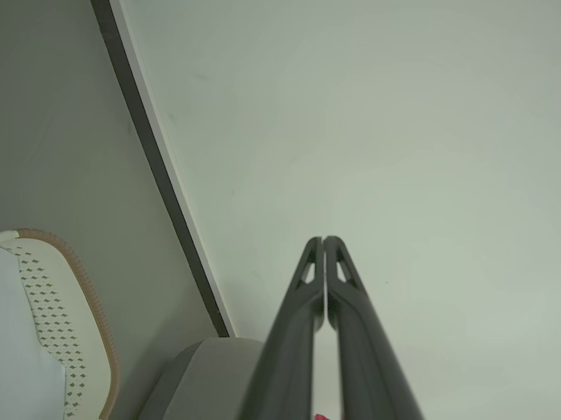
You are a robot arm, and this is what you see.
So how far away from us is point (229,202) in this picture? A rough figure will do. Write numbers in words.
seventy-nine centimetres
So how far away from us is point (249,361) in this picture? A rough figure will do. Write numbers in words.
sixty-seven centimetres
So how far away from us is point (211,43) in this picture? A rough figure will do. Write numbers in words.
sixty-two centimetres
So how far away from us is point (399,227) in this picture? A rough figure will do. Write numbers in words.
seventy-three centimetres
